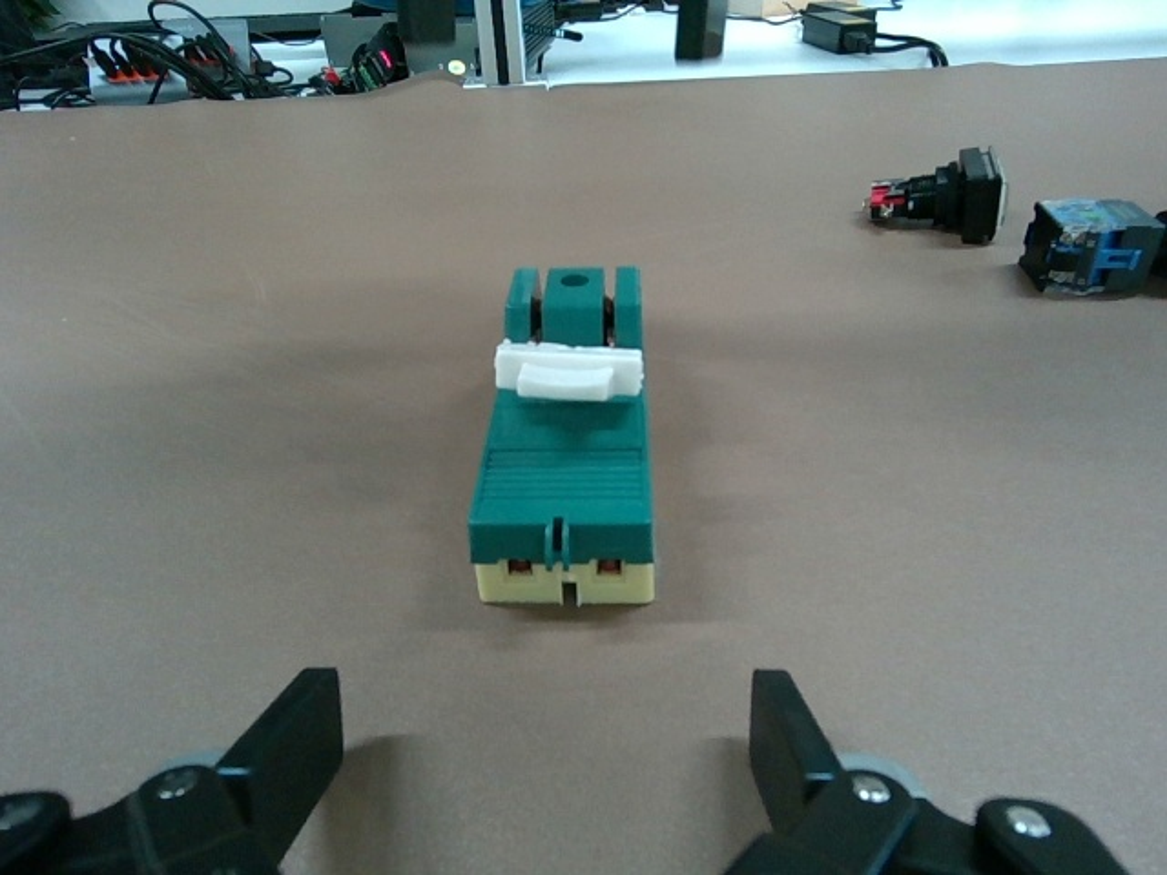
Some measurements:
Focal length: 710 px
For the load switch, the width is 4 cm.
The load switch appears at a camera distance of 18 cm.
